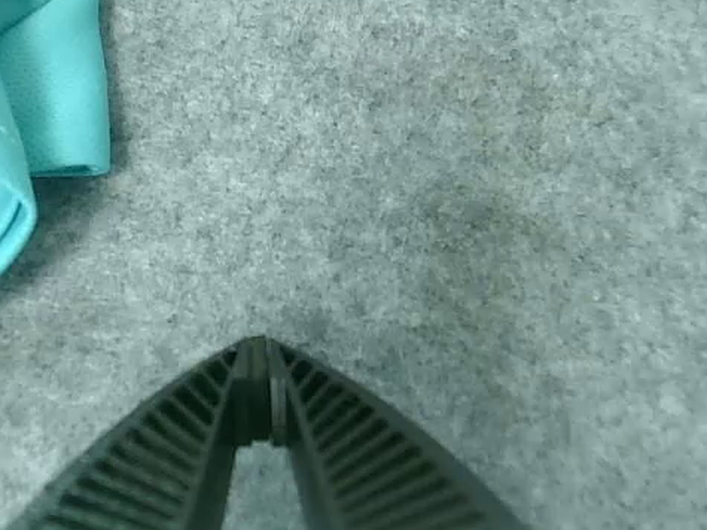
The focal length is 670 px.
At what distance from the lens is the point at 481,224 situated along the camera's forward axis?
0.174 m

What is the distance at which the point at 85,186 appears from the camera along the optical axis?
0.155 m

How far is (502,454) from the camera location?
161 millimetres

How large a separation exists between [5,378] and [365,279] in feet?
0.275

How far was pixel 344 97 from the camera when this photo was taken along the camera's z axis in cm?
17.4

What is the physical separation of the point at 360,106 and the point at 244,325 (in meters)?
0.065

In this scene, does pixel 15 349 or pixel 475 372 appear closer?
pixel 15 349

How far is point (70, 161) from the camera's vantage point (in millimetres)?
142

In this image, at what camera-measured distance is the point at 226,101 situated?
167 mm

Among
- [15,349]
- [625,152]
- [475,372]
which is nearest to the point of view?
[15,349]

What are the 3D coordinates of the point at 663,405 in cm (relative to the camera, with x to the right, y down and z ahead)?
(7.6, 3.4, 17.3)

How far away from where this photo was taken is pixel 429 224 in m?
0.171

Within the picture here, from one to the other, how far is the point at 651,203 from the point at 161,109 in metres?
0.130

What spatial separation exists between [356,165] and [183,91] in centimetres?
4.7

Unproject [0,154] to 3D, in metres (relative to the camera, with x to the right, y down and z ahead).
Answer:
(-0.067, -0.021, 0.123)

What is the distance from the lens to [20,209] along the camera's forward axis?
0.130 meters

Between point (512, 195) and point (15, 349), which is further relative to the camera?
point (512, 195)

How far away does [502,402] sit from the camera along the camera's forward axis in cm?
16.4

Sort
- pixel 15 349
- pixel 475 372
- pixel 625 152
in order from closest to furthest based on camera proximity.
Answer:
pixel 15 349, pixel 475 372, pixel 625 152

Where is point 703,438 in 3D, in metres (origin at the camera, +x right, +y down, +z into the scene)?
(0.085, 0.042, 0.173)

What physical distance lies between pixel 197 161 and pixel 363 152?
0.042 m

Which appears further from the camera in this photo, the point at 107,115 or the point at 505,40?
the point at 505,40

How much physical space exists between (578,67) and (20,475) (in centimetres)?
17.2
